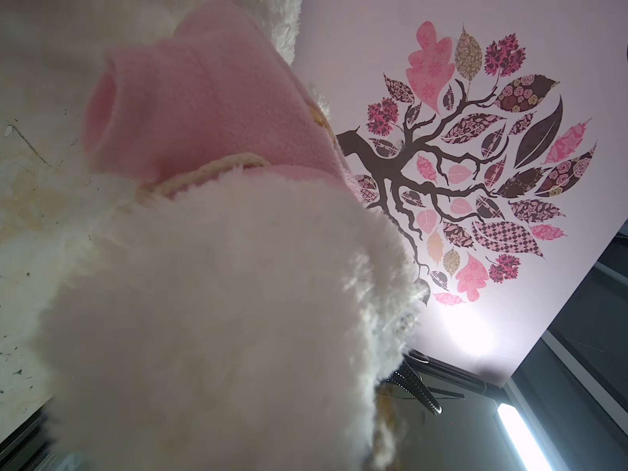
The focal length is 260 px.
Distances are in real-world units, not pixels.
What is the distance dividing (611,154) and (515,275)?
1.131 feet

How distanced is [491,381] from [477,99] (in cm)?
83.5

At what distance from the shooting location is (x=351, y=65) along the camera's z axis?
2.071ft

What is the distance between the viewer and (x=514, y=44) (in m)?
0.58

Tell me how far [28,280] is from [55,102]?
0.406 feet

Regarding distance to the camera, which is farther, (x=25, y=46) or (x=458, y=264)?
(x=458, y=264)

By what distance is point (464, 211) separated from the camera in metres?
0.72

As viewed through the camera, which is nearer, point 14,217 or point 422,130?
point 14,217

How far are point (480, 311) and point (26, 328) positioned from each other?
965 millimetres

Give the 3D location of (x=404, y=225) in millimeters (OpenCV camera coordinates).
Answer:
(258, -29, 754)

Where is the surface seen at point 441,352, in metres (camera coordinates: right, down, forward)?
(0.419, 0.356, 0.888)

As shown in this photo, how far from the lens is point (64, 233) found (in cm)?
20.9

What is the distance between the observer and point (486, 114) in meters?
0.63

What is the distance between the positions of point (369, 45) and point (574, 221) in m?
0.68

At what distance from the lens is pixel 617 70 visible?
575mm

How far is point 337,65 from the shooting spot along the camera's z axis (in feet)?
2.08

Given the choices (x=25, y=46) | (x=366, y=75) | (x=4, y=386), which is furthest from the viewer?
(x=366, y=75)

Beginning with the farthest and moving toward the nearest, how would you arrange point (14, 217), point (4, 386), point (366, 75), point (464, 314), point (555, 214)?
point (464, 314)
point (555, 214)
point (366, 75)
point (4, 386)
point (14, 217)

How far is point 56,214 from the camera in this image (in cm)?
19.7

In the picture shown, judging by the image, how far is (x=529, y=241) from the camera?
729mm

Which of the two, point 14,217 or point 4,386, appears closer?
point 14,217

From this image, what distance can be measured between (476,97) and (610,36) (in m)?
0.27

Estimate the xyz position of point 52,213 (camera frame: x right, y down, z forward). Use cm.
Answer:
(-19.7, -1.6, 19.4)
